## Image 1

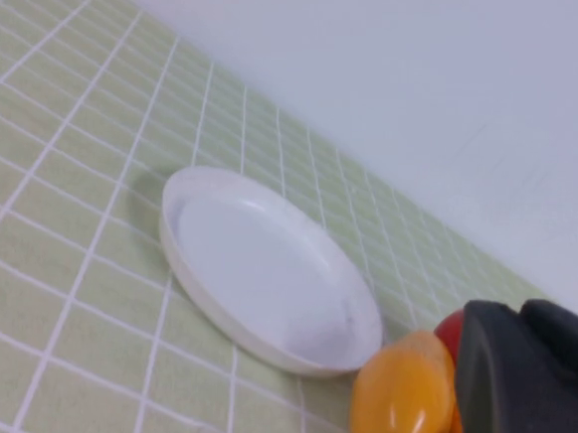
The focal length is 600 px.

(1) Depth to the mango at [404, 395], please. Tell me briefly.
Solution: About 314 mm.
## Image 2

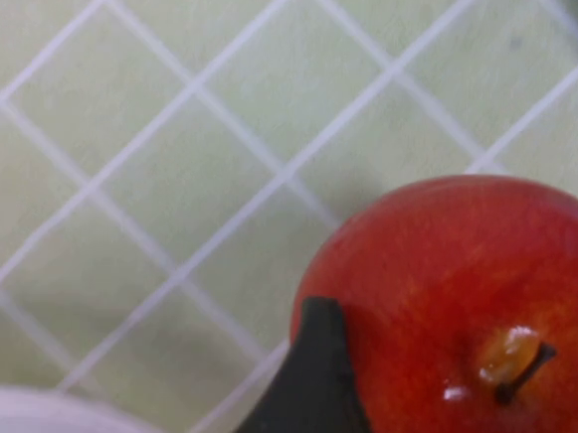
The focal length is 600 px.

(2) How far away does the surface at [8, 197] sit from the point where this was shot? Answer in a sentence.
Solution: That's 214 mm.
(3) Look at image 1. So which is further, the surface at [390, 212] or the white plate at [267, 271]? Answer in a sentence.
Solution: The surface at [390, 212] is further.
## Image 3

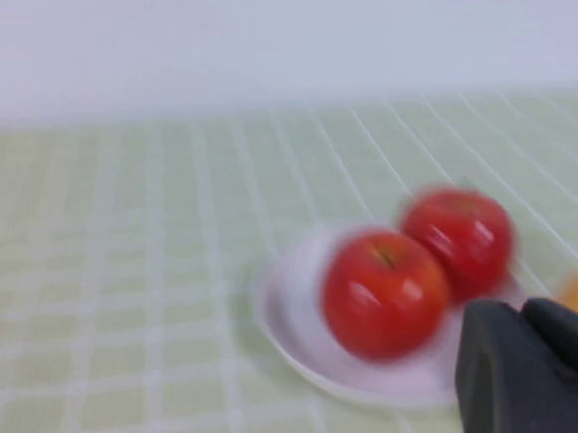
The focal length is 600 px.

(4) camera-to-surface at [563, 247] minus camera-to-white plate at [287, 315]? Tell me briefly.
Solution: 74 mm behind.
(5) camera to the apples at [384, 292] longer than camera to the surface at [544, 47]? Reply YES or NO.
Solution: NO
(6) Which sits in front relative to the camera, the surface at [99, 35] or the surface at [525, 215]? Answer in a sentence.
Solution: I'd say the surface at [525, 215].
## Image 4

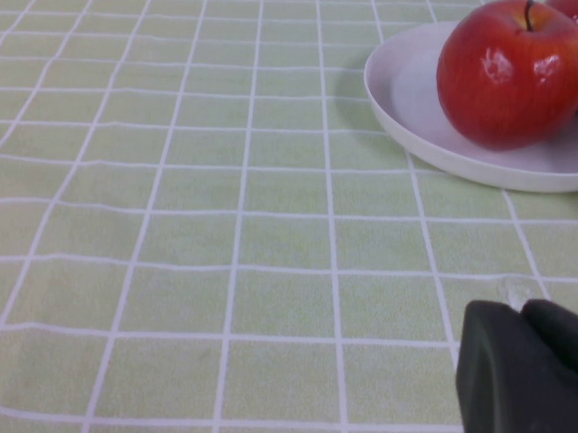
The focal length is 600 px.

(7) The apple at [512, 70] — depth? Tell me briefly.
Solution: Roughly 310 mm from the viewpoint.
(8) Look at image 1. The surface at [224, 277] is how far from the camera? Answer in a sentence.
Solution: I'd say 392 mm.
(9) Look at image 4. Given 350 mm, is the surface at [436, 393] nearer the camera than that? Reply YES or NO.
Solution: YES
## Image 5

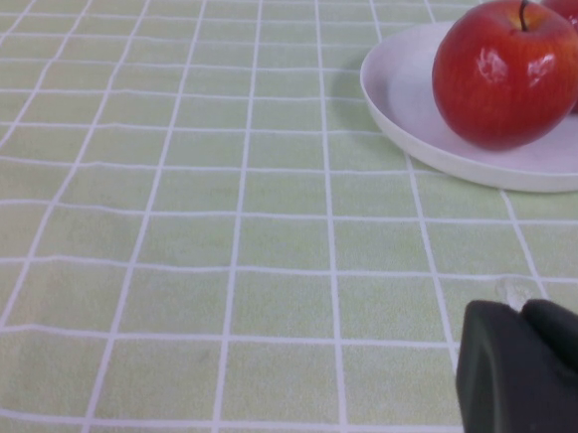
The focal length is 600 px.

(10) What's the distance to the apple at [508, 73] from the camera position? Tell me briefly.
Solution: 311 mm, roughly.
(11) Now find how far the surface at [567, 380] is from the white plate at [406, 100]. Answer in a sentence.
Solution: It's about 340 mm.
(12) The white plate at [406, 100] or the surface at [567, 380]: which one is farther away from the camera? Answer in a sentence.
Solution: The white plate at [406, 100], it's more distant.
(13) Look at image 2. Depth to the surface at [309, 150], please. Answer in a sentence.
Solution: That's 203 mm.
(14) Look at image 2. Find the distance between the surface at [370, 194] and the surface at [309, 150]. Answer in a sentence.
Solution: That's roughly 26 mm.
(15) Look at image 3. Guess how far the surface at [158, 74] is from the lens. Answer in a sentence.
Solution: That's 756 mm.
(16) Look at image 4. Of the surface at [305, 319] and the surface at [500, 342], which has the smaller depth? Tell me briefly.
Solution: Closer: the surface at [500, 342]
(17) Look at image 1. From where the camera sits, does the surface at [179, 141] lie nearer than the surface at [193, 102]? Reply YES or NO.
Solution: YES
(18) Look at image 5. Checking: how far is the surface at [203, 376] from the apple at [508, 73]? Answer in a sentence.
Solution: It's about 213 mm.
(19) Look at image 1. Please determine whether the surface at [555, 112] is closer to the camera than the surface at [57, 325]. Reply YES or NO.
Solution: NO
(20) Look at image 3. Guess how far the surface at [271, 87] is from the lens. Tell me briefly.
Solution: Maybe 780 mm.
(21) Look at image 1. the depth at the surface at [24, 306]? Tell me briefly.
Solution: Roughly 276 mm.
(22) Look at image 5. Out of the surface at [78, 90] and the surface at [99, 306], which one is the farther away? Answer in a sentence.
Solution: The farther one is the surface at [78, 90].
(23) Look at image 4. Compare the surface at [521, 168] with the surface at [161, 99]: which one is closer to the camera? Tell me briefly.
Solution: The surface at [521, 168], it seems.
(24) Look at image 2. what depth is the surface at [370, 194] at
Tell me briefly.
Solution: 202 mm, roughly.
